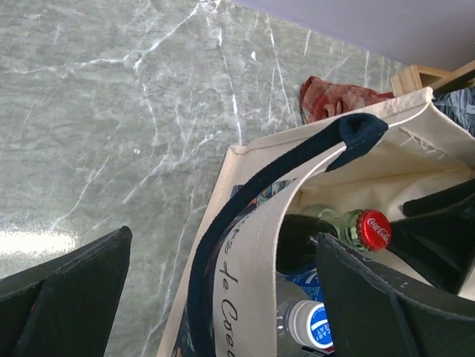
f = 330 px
Are you pointing at the red-capped cola bottle at (x=372, y=229) closely enough that the miss is under 0.05 m? (Y/N)
N.
Is the tool tip left of the blue-and-white-capped bottle at (x=309, y=323)? (Y/N)
Y.
Work out how far the red-capped cola bottle at (x=372, y=229) is from the camera's viewpoint.
Roughly 0.209 m.
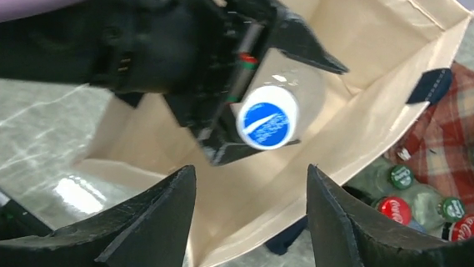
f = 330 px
Is the tool tip left of the canvas bag at (x=381, y=26)? (Y/N)
Y.
Work out how far the canvas bag at (x=381, y=26) is from the camera's viewpoint.
Roughly 0.363 m.
